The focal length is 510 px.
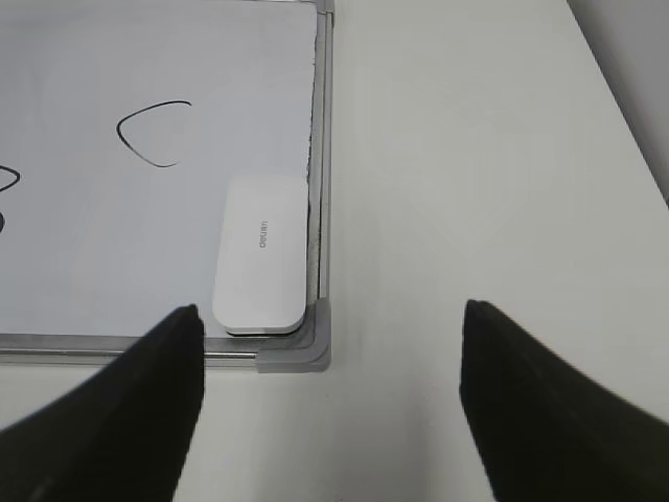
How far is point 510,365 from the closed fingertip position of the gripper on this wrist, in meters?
0.04

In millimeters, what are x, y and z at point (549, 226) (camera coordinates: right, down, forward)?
(173, -5, 420)

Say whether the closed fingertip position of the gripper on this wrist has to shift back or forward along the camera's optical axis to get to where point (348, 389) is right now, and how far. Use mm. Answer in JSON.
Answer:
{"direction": "forward", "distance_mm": 218}

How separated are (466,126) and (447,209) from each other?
0.11 m

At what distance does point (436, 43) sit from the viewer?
1.845 feet

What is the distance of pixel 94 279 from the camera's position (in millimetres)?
379

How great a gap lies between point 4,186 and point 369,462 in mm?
362

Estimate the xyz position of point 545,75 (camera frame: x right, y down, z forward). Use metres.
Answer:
(0.215, -0.161, 0.534)

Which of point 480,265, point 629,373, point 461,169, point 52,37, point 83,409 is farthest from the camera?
point 52,37

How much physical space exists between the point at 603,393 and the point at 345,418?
0.868ft

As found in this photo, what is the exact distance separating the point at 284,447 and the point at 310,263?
0.13 meters

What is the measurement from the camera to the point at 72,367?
345 mm

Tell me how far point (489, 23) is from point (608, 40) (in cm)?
12.8

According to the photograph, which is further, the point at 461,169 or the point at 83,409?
the point at 461,169

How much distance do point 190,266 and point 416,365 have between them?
18.1 cm

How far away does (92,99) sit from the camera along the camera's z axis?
0.49 m

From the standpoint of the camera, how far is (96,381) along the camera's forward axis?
84 mm

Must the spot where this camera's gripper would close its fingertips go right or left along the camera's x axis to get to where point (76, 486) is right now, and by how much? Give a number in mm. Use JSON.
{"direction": "left", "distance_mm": 30}

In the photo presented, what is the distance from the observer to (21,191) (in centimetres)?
42.5

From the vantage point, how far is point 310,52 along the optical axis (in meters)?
0.54

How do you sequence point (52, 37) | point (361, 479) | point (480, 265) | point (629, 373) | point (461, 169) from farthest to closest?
point (52, 37) > point (461, 169) > point (480, 265) > point (629, 373) > point (361, 479)

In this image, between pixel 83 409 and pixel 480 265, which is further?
pixel 480 265

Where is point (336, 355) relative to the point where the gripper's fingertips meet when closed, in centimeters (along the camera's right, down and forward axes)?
(0.1, 5.9, 23.1)

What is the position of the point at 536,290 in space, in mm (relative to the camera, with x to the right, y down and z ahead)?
(149, 43, 385)

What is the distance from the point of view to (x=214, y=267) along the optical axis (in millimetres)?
387

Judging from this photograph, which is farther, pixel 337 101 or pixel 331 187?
pixel 337 101

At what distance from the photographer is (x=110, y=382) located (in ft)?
0.27
